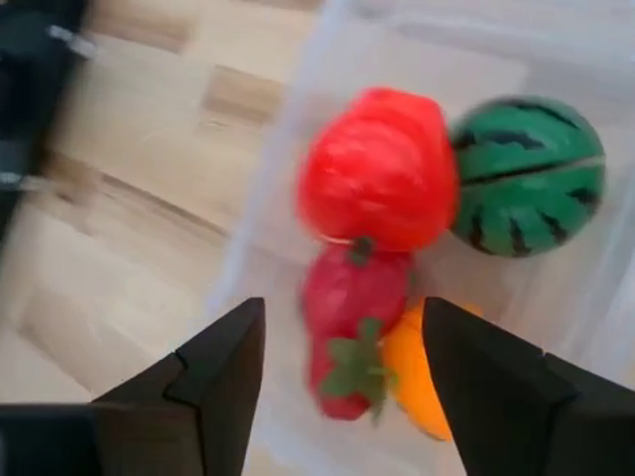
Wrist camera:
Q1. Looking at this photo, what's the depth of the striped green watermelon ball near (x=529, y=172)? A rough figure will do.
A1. Around 14 cm.

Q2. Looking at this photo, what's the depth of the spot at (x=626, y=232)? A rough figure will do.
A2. Around 18 cm.

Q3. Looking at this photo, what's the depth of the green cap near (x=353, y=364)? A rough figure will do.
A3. Around 16 cm.

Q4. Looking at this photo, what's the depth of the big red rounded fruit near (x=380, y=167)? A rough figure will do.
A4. Around 14 cm.

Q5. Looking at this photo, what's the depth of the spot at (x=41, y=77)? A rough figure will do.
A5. Around 30 cm.

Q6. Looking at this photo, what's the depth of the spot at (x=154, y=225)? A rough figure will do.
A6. Around 28 cm.

